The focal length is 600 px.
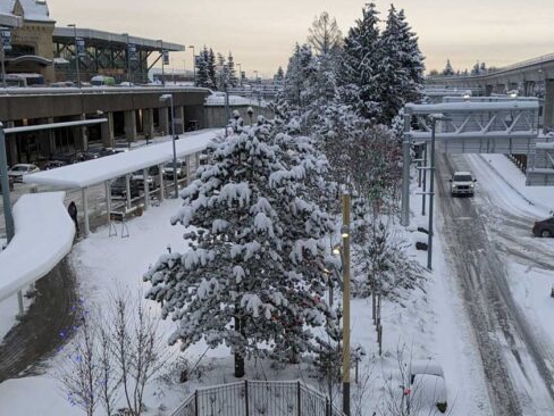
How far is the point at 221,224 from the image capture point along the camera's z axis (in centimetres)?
1397

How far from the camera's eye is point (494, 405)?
49.8ft

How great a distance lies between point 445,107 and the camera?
104ft

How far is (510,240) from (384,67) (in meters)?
25.1

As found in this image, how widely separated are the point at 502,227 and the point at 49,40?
67936 mm

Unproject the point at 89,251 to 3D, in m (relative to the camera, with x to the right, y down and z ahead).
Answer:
(-8.30, 1.94, 27.23)

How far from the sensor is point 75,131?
69.7 metres

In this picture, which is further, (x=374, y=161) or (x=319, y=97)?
(x=319, y=97)

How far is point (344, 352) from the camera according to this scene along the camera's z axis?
13049mm

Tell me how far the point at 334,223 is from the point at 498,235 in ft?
68.2

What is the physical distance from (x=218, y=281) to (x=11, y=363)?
7090mm

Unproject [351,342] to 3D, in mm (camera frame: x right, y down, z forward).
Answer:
(2228, 4024, 17782)

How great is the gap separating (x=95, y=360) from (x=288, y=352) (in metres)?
5.05

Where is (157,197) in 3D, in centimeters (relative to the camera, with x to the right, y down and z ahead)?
(-840, -76, 4290)

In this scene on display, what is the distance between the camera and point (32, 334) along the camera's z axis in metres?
19.0

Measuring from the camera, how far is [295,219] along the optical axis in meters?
14.9

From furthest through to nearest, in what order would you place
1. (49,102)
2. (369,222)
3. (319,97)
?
(319,97) → (49,102) → (369,222)

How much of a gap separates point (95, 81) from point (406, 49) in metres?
43.0

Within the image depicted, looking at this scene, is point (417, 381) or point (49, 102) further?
point (49, 102)

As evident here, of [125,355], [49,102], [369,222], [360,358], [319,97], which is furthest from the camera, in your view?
[319,97]

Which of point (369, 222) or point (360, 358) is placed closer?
point (360, 358)

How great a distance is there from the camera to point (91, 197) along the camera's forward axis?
41.8m

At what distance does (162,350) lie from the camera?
56.2ft
